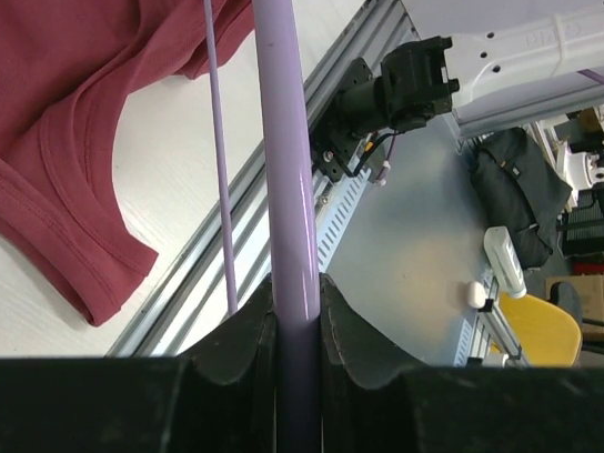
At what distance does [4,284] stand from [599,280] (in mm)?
4567

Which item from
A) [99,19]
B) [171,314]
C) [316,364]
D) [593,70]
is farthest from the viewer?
[593,70]

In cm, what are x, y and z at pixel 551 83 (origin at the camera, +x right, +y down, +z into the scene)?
(41.8, -23.9, 72.7)

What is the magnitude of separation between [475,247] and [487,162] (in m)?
0.16

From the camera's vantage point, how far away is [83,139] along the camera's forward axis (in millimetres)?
280

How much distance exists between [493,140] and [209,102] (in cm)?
63.6

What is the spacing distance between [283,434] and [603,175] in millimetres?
1498

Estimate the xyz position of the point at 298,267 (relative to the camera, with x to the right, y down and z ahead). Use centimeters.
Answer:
(-0.1, 1.0, 10.3)

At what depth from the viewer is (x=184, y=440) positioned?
39 millimetres

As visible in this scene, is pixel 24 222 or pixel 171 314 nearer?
pixel 24 222

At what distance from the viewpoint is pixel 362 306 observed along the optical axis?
0.55m

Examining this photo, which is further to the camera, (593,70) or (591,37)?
(593,70)

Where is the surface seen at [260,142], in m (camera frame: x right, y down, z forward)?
(-0.044, -0.089, 0.461)

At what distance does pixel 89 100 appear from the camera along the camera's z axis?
28.7 cm

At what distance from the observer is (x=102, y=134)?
0.939 feet

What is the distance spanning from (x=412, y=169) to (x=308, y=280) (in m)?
0.62

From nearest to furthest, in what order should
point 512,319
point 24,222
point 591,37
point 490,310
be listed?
point 24,222 → point 591,37 → point 490,310 → point 512,319

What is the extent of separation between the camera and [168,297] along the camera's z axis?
358 mm

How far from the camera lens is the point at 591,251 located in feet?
13.81

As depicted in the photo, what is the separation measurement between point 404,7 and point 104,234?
67.1cm

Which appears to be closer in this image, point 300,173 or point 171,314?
point 300,173

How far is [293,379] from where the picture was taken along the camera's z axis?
0.10 m

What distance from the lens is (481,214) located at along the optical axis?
882 millimetres
